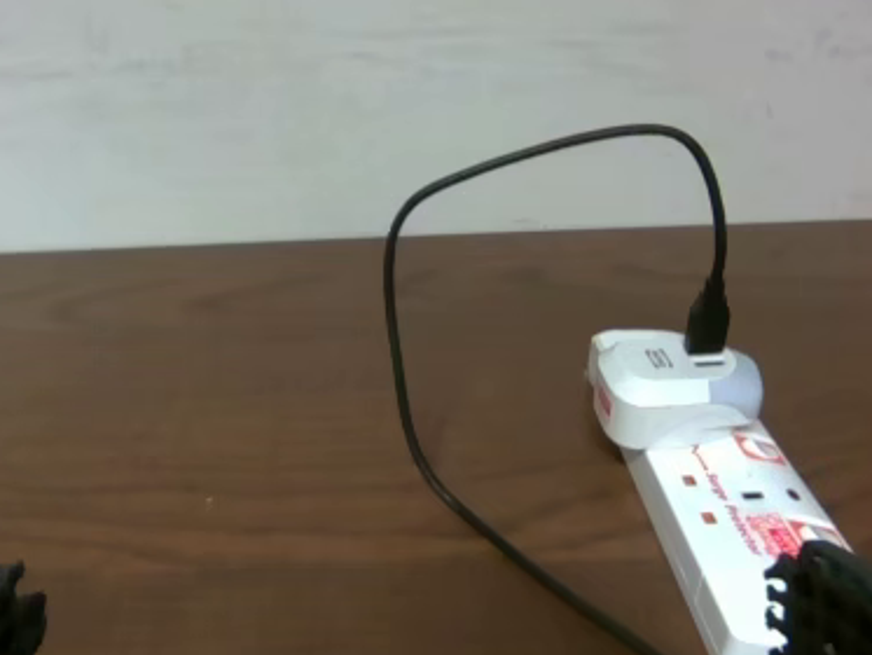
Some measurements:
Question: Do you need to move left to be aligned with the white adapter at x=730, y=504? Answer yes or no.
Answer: no

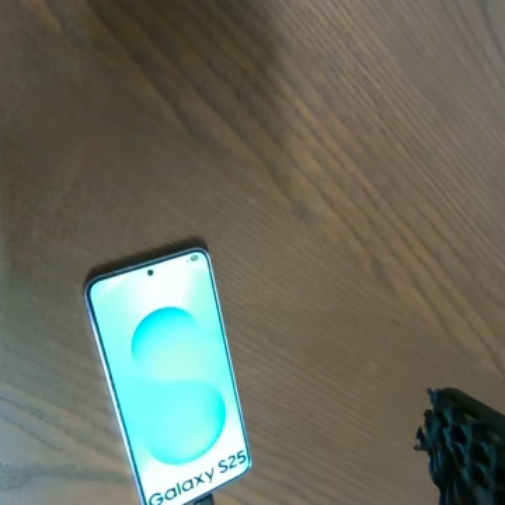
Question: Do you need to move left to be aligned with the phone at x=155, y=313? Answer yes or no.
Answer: yes

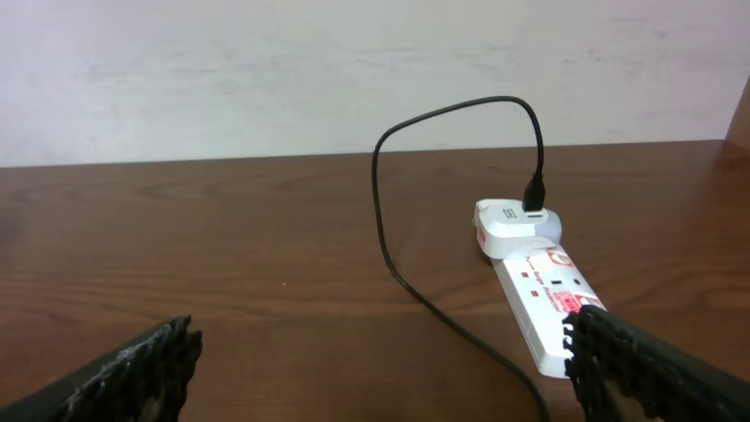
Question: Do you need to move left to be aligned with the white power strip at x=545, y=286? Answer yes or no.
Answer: no

